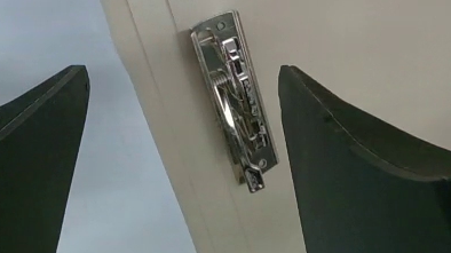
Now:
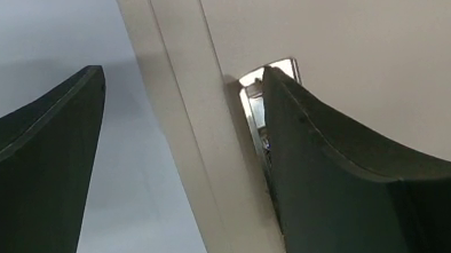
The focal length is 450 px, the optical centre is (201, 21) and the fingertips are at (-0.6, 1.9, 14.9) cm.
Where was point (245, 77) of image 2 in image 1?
[196, 26]
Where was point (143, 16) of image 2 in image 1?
out of view
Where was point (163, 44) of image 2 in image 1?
[127, 4]
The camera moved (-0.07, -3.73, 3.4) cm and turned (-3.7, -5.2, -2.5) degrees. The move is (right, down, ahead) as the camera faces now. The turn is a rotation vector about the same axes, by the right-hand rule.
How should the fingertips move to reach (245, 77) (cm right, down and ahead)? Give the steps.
Match in image 1: (196, 26)
Lens distortion: small
Without the rotation = (196, 26) rotated by (3.7, 5.2, 2.5) degrees = (237, -2)
Parallax in y = -2 - 77 = -79 px
Pixels from centre = -2 - 21 = -23 px
Depth = (focal length · move down - pixels from centre · move ahead) / parallax = (450 · (-3.73) - (-23) · 3.4) / (-79) = (-1678.5 - (-78.2)) / (-79) = -1600.3 / (-79) = 20.3 cm
Right of the camera = (x - centre x) · depth / focal length = (245 - 201) · 20.3 / 450 = 2.0 cm
Down from the camera = (y - centre y) · depth / focal length = (77 - 21) · 20.3 / 450 = 2.5 cm
Offset = (right, down, depth) - fingertips = (2.0, 2.5, 20.3) - (-0.6, 1.9, 14.9) = (2.6, 0.6, 5.4) cm
Between the fingers? no
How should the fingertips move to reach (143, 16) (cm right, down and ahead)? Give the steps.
Match in image 1: out of view, so can't triangulate
Depth ≈ 18.3 cm
Right of the camera = (x - centre x) · depth / focal length = (143 - 201) · 18.3 / 450 = -2.4 cm
Down from the camera = (y - centre y) · depth / focal length = (16 - 21) · 18.3 / 450 = -0.2 cm
Offset = (right, down, depth) - fingertips = (-2.4, -0.2, 18.3) - (-0.6, 1.9, 14.9) = (-1.8, -2.1, 3.4) cm
Between the fingers? no
